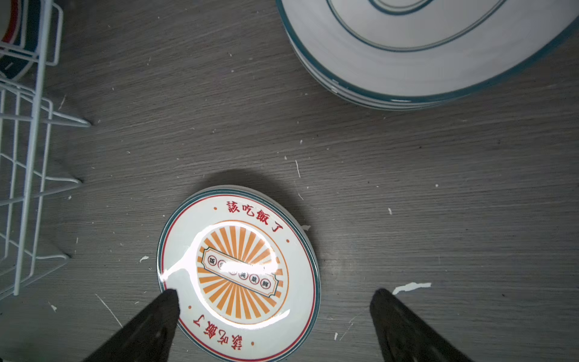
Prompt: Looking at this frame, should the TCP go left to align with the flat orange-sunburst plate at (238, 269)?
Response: yes

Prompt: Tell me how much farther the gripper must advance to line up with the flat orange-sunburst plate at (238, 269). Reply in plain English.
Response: Around 3 inches forward.

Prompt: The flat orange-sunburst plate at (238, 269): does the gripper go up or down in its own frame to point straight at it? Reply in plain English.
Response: It's down in the gripper's frame.

